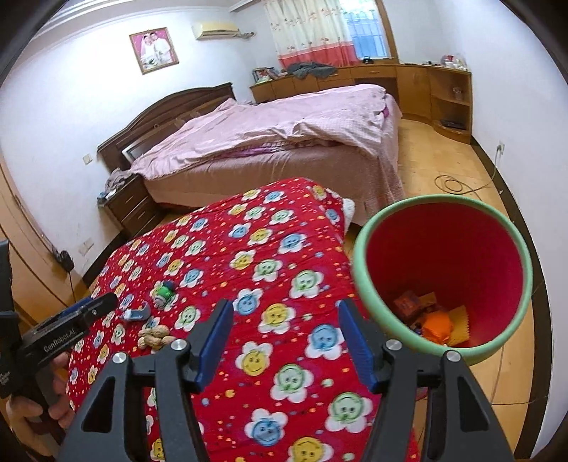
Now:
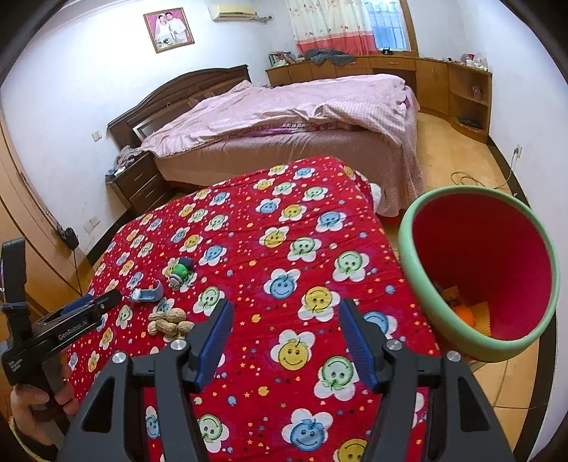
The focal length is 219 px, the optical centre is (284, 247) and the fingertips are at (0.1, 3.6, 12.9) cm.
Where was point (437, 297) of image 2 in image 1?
[385, 311]
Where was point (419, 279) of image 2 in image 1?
[367, 294]
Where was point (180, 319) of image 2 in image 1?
[164, 334]
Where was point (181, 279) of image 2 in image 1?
[165, 300]
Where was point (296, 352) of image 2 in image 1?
[257, 360]
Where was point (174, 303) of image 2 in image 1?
[159, 321]
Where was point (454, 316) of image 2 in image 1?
[405, 329]
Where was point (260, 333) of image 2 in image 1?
[227, 344]
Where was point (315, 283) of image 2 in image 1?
[274, 300]
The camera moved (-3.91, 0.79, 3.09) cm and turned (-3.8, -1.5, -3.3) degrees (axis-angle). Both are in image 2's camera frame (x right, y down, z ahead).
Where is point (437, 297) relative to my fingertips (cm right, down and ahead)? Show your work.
Match in image 1: (385, 311)
Lens distortion: too large to triangulate
Depth by eye: about 15.3 cm
Right of the camera: about 13.3 cm
Down from the camera: about 4.4 cm
Offset = (right, down, depth) - fingertips = (13.3, 4.4, 15.3) - (0.1, 3.6, 12.9) = (13.2, 0.8, 2.4) cm
Would closing now pinch that exact spot? no
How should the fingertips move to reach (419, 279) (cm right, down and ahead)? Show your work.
Match in image 1: (367, 294)
Lens distortion: too large to triangulate
Depth by eye: about 17.2 cm
Right of the camera: about 12.4 cm
Down from the camera: about 2.9 cm
Offset = (right, down, depth) - fingertips = (12.4, 2.9, 17.2) - (0.1, 3.6, 12.9) = (12.3, -0.7, 4.3) cm
Would closing now pinch that exact spot? no
